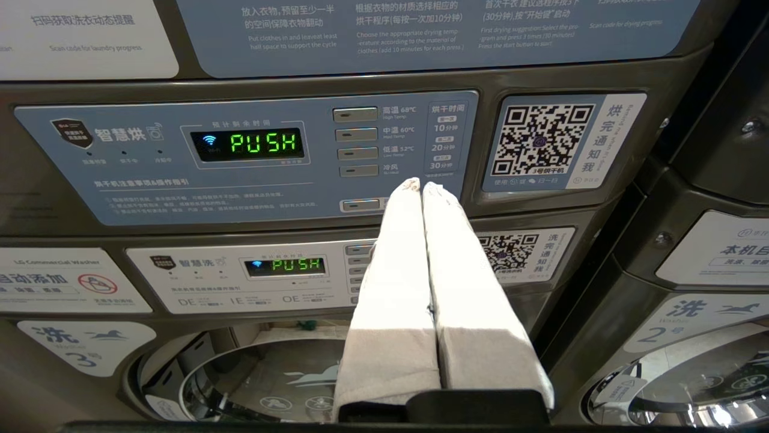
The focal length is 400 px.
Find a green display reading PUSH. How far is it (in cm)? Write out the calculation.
Location: (264, 143)
Endpoints: (195, 147), (302, 142)
Size in the image = √((302 − 195)² + (147 − 142)²) = 107 px
True size ≈ 6.9 cm
Distance from the camera = focal length × true size / size in the image = 400 × 6.9 / 107 = 25.8 cm
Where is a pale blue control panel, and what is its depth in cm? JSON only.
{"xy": [181, 162], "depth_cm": 26.3}
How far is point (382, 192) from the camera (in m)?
0.29
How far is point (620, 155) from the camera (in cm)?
30.3
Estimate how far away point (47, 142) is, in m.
0.25
